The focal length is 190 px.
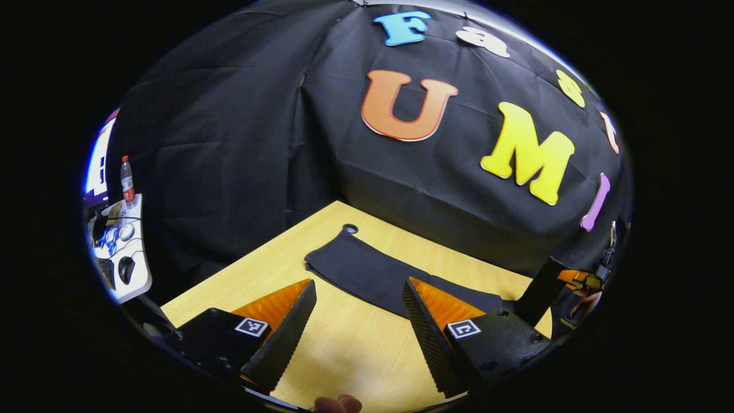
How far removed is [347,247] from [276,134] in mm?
566

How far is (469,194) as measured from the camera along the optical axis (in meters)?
0.544

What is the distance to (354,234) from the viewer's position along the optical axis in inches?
23.46

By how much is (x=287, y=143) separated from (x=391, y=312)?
0.761m

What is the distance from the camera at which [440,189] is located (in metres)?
0.582

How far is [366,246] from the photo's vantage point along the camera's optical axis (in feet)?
1.741

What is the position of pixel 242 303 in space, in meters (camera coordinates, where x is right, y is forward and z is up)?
(-0.239, 0.255, -0.210)

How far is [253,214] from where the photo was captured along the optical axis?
724 millimetres

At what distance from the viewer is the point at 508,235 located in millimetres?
524

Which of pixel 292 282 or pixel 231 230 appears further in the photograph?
pixel 231 230

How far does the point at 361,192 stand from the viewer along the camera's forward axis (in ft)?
2.352

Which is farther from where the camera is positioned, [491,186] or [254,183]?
[254,183]

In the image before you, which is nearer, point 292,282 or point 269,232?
point 292,282

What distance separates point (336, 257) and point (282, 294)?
352mm

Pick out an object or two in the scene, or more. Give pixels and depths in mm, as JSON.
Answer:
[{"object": "dark jeans", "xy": [367, 272], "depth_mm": 438}]

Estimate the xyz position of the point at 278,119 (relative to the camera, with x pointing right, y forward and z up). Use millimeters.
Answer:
(-345, 592, 405)

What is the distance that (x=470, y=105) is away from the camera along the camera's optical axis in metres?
0.437

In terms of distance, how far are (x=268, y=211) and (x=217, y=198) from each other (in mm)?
257
